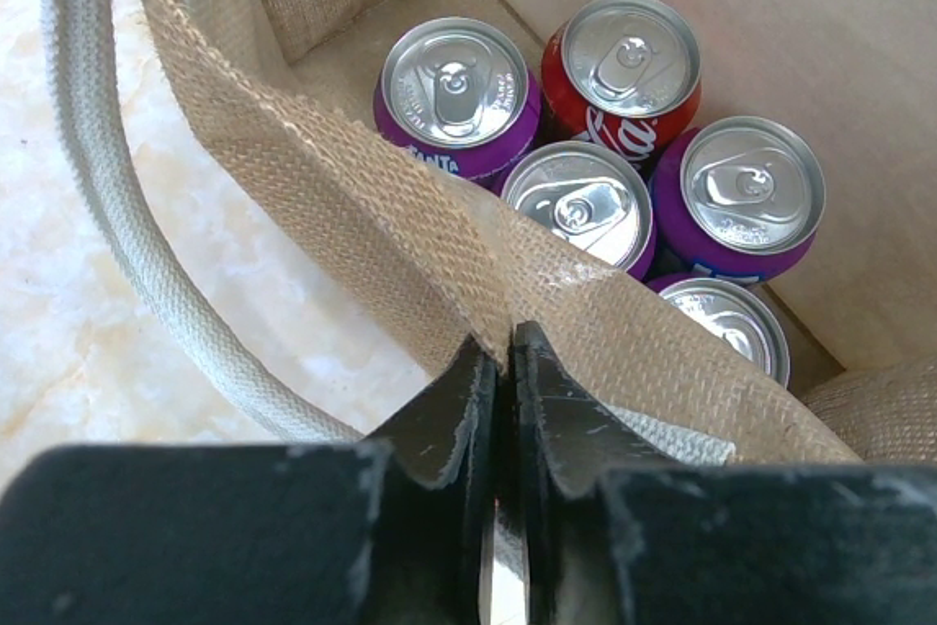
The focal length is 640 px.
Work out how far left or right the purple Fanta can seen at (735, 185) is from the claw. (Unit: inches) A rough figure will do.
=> 3 inches to the right
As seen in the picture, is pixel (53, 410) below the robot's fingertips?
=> yes
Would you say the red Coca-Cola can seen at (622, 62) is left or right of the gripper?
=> right
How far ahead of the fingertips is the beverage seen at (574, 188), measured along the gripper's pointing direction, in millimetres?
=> 83 millimetres
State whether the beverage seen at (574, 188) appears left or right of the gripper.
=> right
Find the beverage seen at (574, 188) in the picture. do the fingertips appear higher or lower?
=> lower
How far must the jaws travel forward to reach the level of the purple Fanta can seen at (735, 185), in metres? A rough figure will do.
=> 0.09 metres
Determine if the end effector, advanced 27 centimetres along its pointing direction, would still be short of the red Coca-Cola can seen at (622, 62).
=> no
